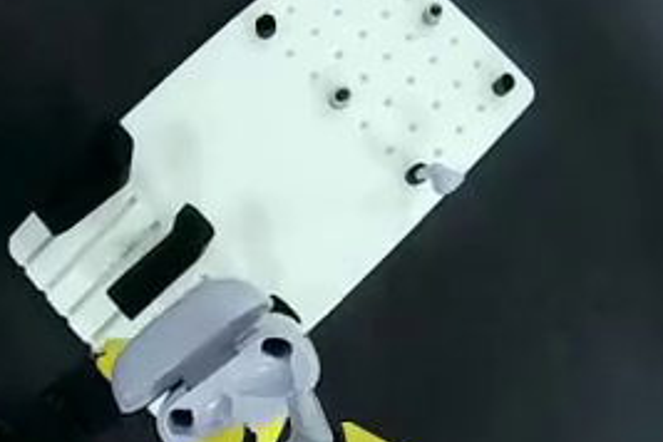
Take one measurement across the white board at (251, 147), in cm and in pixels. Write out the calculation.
True size ≈ 15.9 cm
Endpoints: (182, 66), (364, 279)
Size in the image = sqrt((364 - 182)^2 + (279 - 66)^2) = 280 px
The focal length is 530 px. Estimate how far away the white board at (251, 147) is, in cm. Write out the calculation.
Depth = focal length * true size / size in the image = 530 * 15.9 / 280 = 30.1 cm
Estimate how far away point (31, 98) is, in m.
0.28
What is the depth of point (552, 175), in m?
0.30
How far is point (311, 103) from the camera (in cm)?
28.6
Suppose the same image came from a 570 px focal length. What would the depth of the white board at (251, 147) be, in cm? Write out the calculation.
Depth = focal length * true size / size in the image = 570 * 15.9 / 280 = 32.4 cm
